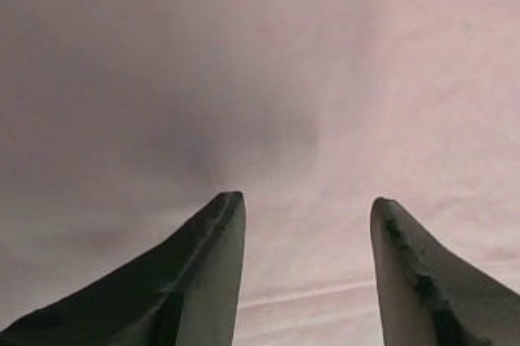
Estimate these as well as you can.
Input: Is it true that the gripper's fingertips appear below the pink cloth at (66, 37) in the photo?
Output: Yes.
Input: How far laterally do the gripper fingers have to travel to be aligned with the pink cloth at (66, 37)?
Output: Just about 0.049 m to the left.
